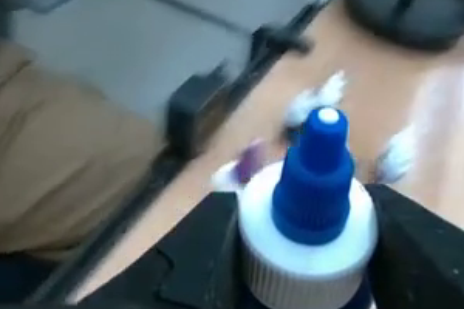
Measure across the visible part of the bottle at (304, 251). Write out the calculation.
Real span ~ 2.3 cm
Edge pixels: (242, 248), (370, 255)
Apparent span = sqrt((370 - 242)**2 + (255 - 248)**2) = 128 px
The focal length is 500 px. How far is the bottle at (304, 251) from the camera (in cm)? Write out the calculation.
Depth = focal length * real span / apparent span = 500 * 2.3 / 128 = 9.0 cm
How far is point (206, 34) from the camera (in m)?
2.081
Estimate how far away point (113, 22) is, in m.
2.047
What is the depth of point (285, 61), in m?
0.516
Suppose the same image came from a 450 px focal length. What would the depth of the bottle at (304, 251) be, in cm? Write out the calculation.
Depth = focal length * real span / apparent span = 450 * 2.3 / 128 = 8.1 cm
